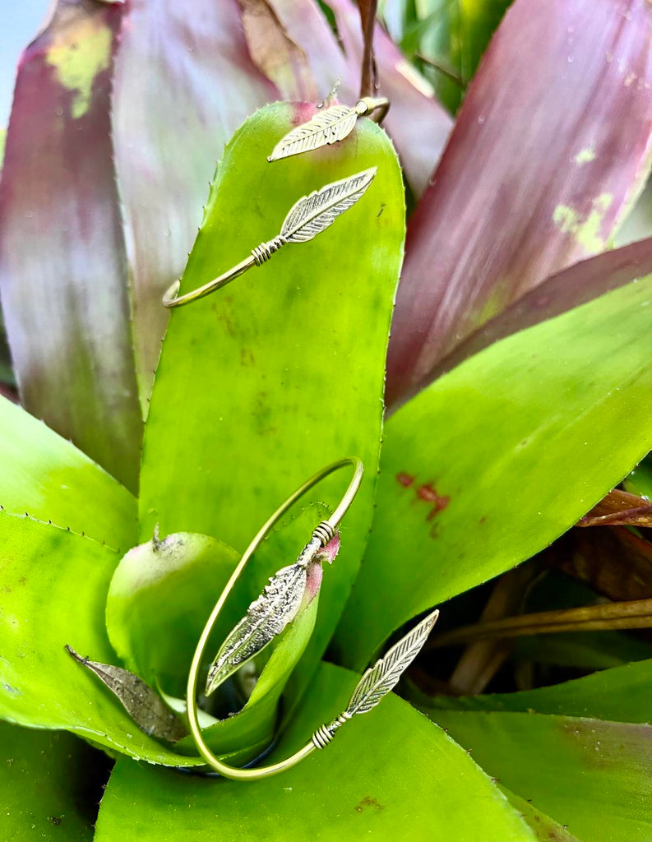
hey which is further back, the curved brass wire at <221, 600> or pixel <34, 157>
pixel <34, 157>
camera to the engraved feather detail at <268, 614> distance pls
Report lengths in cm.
19.6 cm
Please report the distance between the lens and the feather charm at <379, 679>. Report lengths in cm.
20.1 cm
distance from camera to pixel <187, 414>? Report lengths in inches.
9.5 in
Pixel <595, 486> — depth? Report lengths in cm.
21.3 cm
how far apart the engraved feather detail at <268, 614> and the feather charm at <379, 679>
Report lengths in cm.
2.6 cm
